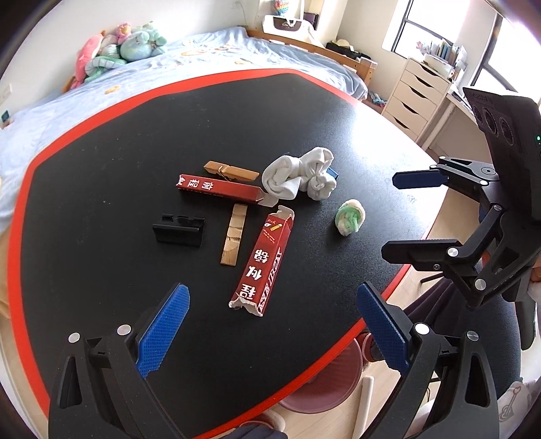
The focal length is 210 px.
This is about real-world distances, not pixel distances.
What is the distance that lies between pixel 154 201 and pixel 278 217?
0.120m

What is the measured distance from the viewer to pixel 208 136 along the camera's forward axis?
236 mm

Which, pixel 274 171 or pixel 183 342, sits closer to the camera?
pixel 183 342

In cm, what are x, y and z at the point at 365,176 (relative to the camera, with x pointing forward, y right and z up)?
(24.2, 11.8, 6.7)

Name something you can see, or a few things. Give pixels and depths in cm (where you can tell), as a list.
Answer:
- torn red box [262,263]: 14.7 cm
- white crumpled cloth [298,177]: 18.0 cm
- bed [210,47]
- black table [101,142]
- black clip [179,230]: 14.9 cm
- green-white wad [350,216]: 18.1 cm

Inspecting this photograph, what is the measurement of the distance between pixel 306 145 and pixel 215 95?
20.1 centimetres

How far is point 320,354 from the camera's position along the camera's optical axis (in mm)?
131

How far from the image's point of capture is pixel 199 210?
7.05 inches

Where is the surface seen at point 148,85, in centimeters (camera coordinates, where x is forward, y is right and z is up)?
(45.4, -39.6, 45.3)

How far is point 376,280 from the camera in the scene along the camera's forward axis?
169 millimetres

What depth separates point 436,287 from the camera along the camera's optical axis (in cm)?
28.3

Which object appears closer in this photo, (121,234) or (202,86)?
(121,234)

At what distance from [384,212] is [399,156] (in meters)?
0.157

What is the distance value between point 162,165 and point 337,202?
0.637 ft

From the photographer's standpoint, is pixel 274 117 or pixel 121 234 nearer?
pixel 121 234

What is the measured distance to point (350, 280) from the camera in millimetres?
166

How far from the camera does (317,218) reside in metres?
0.194

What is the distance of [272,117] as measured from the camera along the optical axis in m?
0.280
